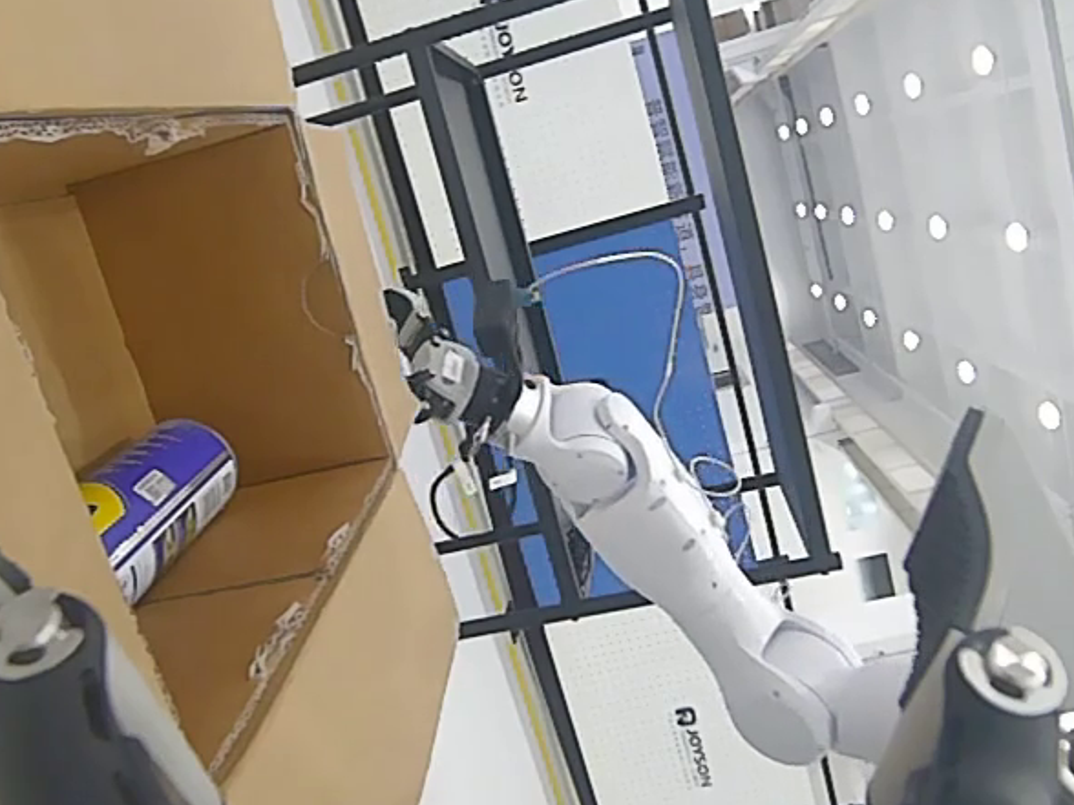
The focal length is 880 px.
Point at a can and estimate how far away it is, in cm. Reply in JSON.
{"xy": [163, 490], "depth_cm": 46.8}
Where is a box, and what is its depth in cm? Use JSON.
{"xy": [115, 236], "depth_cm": 54.7}
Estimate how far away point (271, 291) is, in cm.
55.3
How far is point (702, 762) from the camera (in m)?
3.585
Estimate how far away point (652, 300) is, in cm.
330.2
